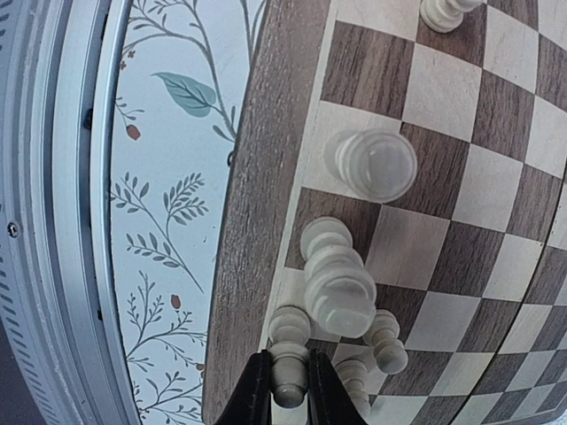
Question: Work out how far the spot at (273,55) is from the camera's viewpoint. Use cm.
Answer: I'd estimate 9.5 centimeters.

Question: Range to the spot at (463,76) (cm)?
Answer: Somewhere near 9.2 centimeters.

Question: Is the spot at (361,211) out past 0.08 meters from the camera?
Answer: yes

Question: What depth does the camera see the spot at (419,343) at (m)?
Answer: Approximately 0.117 meters.

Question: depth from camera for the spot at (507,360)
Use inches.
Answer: Maybe 4.7 inches.

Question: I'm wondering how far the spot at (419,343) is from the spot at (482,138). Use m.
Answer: Straight line: 0.091 meters.

